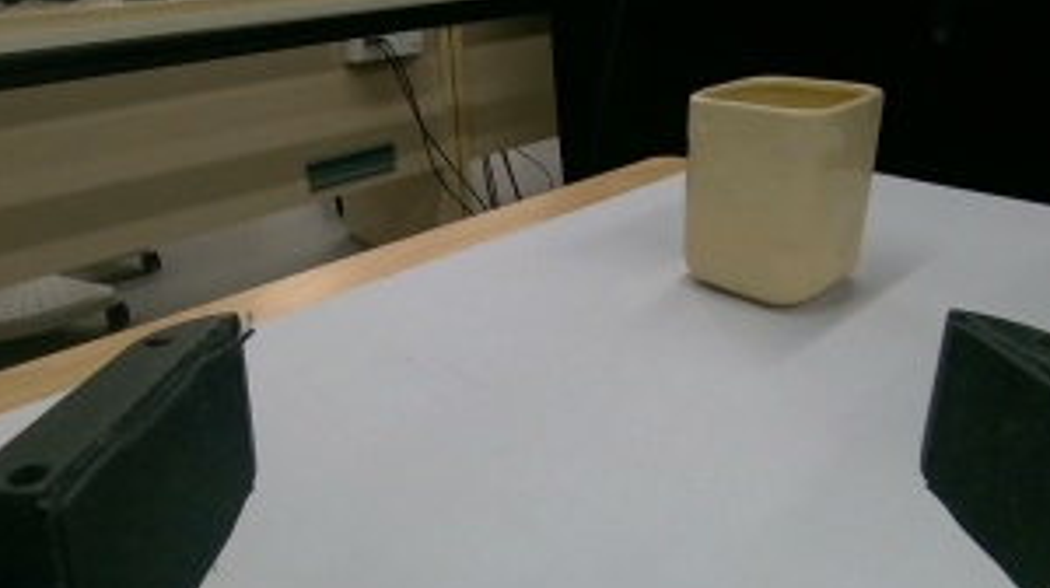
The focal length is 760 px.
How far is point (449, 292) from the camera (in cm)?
46.4
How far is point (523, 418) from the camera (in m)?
0.340
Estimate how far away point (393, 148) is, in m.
1.656
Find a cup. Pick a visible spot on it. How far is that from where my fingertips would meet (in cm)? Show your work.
Where the fingertips would meet: pixel (569, 351), depth ≈ 11.4 cm
Cup: pixel (785, 131), depth ≈ 37.3 cm
Ahead = object depth - fingertip depth = 37.3 - 11.4 = 25.9 cm
Right of the fingertips ≈ 12.9 cm
Down from the fingertips ≈ -9.1 cm
Straight-line distance = √(ahead² + right² + down²) = √(25.9² + 12.9² + (-9.1)²) = 30.3 cm
